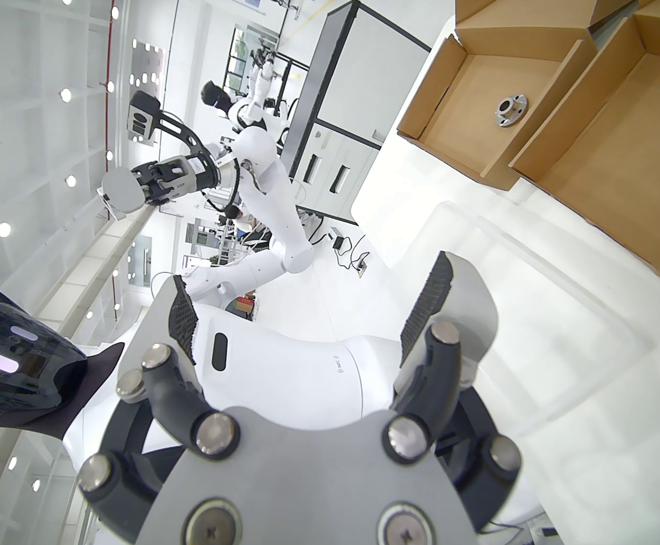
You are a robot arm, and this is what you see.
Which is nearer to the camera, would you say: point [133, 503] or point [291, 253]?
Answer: point [133, 503]
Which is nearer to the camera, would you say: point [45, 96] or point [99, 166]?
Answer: point [45, 96]
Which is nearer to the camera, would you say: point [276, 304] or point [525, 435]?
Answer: point [525, 435]
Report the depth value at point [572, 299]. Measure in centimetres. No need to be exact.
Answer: 32
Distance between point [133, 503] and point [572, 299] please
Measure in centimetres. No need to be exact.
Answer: 44
